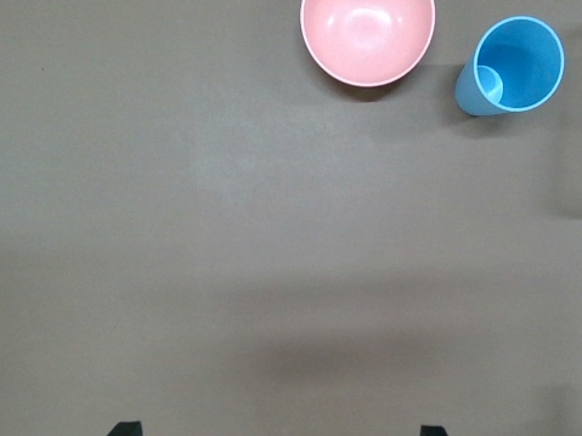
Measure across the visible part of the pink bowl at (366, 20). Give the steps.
Physical size ≈ 13.4 cm
Edge pixels: (301, 28), (433, 28)
Size in pixels = 433 - 301 = 132 px
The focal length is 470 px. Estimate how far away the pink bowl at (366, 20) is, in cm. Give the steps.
Distance = focal length × physical size / size in pixels = 470 × 13.4 / 132 = 47.7 cm
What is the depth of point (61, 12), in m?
0.515
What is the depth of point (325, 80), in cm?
52.6
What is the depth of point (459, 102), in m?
0.521
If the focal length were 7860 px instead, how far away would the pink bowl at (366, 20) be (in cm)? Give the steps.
Distance = focal length × physical size / size in pixels = 7860 × 13.4 / 132 = 797.9 cm
